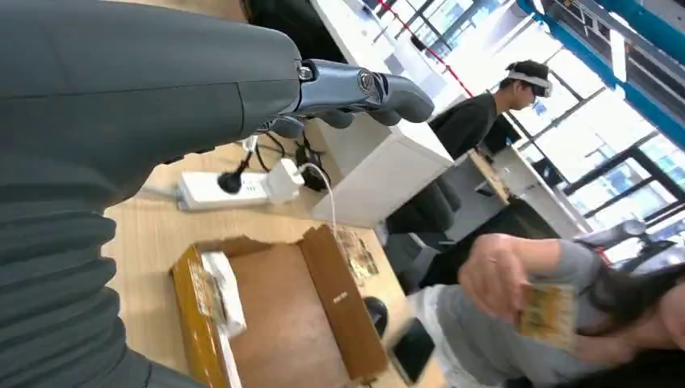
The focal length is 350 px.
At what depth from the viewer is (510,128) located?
8.395 feet

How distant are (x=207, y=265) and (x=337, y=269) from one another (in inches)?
8.06

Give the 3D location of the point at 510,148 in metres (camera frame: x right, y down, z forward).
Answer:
(1.214, -0.360, 2.593)

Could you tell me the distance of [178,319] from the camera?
15.71 inches

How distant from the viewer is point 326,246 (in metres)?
0.567

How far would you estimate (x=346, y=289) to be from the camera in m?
0.532

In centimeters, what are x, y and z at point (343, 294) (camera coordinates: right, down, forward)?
(-0.8, 15.1, 53.1)

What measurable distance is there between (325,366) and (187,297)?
21.7 cm

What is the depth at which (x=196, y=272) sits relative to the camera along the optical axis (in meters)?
0.400

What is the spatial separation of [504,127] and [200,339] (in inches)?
104.28

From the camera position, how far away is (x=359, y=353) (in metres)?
0.500

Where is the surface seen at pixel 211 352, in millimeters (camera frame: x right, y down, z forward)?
(-144, 165, 361)

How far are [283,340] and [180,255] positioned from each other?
17.8cm

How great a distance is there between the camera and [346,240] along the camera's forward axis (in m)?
0.769

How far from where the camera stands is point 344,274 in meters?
0.537

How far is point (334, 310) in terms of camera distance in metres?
0.537
